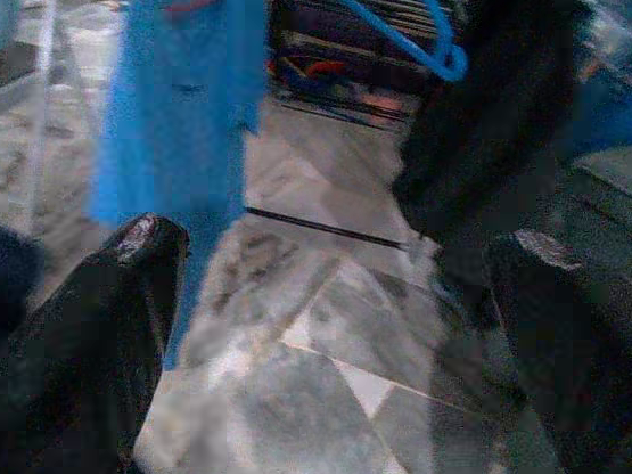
Q1. Tell me the distance from the camera to the marbled grey tile floor at <311, 390>. In centimeters, please.
A1. The depth is 85.6 cm.

Q2. how much further back is the surface at <618, 206> compared to the surface at <631, 440>
In centimeters, please.
A2. Roughly 56.6 cm.

Q3. please estimate depth for the surface at <237, 391>
In centimeters, please.
A3. About 82.4 cm from the camera.

Q4. What depth would a depth sensor at the camera report for the surface at <99, 318> (centimeters)?
A4. 6.1 cm or so.

Q5. What's the depth to the surface at <308, 251> (centimeters)?
A5. About 112.6 cm.

Q6. For this image, determine the depth of the surface at <335, 394>. In centimeters, please.
A6. About 85.8 cm.

Q7. From where this photo was taken, how far away is the surface at <216, 326> (centimeters)?
A7. Roughly 91.1 cm.

